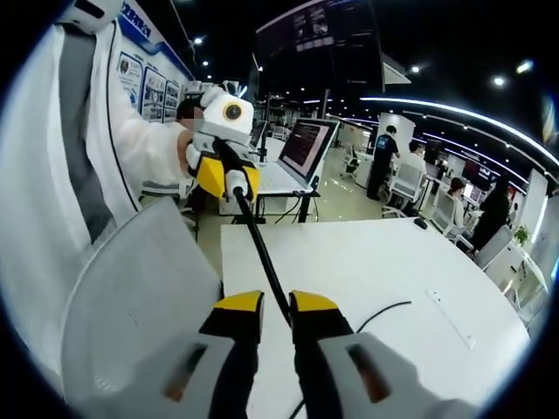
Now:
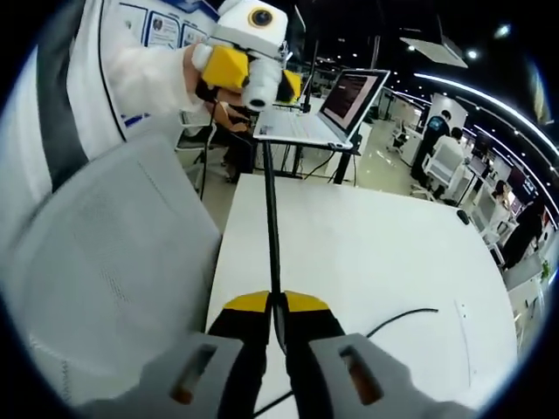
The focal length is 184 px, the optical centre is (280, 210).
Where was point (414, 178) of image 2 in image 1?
[371, 198]
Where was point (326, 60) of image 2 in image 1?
[275, 97]
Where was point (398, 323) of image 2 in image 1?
[379, 318]
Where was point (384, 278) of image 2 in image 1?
[358, 288]
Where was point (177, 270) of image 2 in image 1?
[198, 312]
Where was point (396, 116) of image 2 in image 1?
[346, 142]
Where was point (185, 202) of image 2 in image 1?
[193, 256]
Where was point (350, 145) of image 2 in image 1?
[311, 189]
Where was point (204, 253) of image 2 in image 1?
[212, 296]
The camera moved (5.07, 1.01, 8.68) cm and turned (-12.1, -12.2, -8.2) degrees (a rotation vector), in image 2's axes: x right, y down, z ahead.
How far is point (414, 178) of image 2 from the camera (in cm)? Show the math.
In image 1: (371, 198)
Lens distortion: too large to triangulate
Estimated depth ≈ 279.7 cm
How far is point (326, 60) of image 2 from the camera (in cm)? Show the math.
In image 1: (275, 97)
Lens distortion: too large to triangulate
Estimated depth ≈ 390.7 cm
